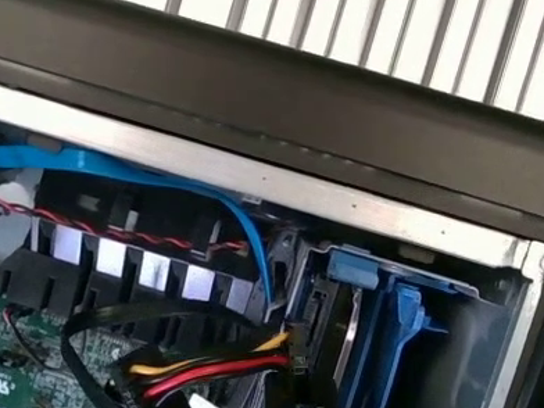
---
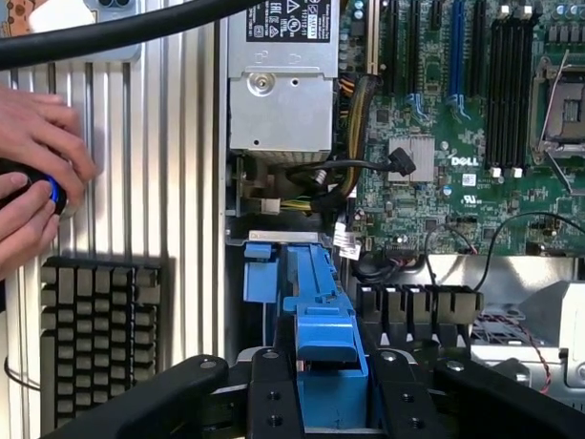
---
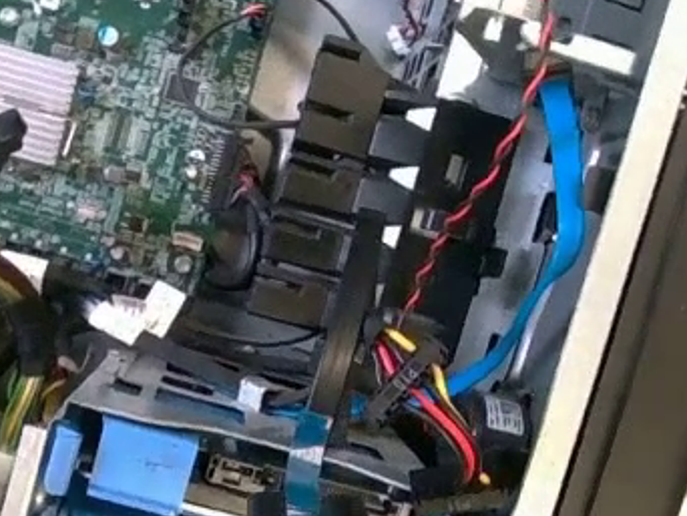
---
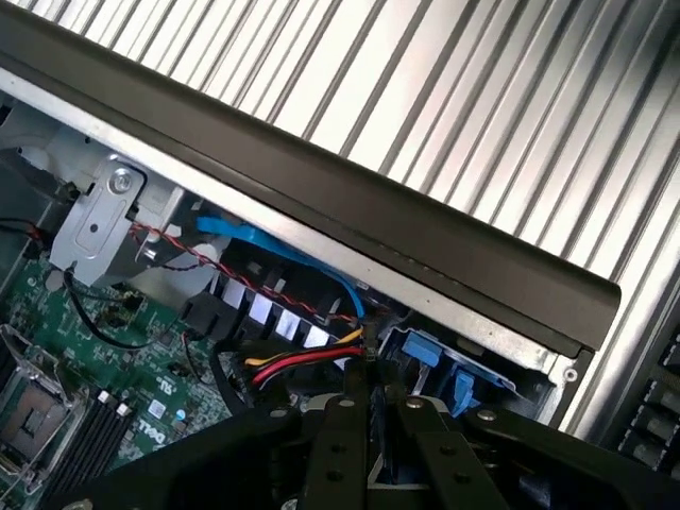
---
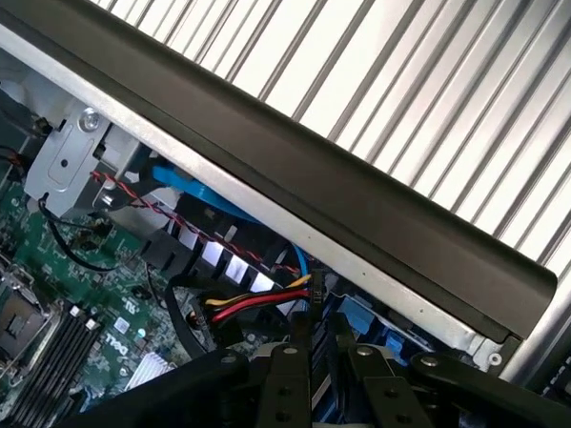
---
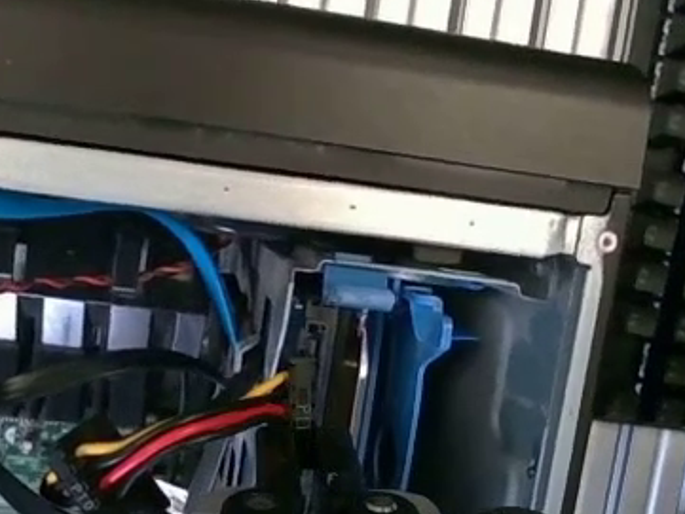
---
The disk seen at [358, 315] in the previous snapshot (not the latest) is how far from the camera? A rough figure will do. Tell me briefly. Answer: Approximately 18 cm.
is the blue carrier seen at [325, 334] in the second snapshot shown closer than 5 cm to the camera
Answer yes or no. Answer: no
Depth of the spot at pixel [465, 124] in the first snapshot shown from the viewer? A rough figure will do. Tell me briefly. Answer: Approximately 17 cm.
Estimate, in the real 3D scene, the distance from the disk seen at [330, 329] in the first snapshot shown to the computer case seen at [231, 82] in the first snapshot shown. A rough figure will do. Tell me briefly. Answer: Roughly 9 cm.
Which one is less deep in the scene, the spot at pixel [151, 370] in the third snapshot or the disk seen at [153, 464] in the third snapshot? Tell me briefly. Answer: Going with the disk seen at [153, 464] in the third snapshot.
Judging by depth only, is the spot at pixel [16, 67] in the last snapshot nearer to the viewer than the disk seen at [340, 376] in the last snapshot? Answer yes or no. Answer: yes
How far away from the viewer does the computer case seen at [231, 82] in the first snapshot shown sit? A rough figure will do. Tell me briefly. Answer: The depth is 17 cm.
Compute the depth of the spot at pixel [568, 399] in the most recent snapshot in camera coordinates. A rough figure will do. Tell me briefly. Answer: Maybe 19 cm.
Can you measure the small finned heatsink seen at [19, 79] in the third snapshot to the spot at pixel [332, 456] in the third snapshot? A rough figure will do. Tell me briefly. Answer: roughly 21 cm
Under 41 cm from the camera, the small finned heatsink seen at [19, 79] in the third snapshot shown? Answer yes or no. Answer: yes
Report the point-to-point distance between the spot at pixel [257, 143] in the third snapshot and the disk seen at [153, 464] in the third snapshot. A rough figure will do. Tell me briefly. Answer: The distance is about 18 cm.
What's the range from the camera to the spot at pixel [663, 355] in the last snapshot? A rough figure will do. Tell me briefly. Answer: 35 cm or so.
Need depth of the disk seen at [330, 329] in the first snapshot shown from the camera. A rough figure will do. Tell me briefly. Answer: About 19 cm from the camera.
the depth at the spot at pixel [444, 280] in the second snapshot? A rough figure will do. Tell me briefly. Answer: About 39 cm from the camera.
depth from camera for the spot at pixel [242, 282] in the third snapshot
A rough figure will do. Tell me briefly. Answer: Somewhere near 34 cm.
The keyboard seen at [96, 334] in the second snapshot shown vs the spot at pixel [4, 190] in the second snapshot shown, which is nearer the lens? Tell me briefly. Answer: The spot at pixel [4, 190] in the second snapshot shown is closer.
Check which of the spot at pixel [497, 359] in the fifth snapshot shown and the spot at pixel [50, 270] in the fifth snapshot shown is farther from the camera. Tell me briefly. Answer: The spot at pixel [50, 270] in the fifth snapshot shown is the farther one.
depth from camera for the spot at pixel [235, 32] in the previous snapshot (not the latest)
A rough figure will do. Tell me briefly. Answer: I'd say 37 cm.
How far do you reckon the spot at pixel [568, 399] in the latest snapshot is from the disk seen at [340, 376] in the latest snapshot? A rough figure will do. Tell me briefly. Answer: My estimate is 5 cm.
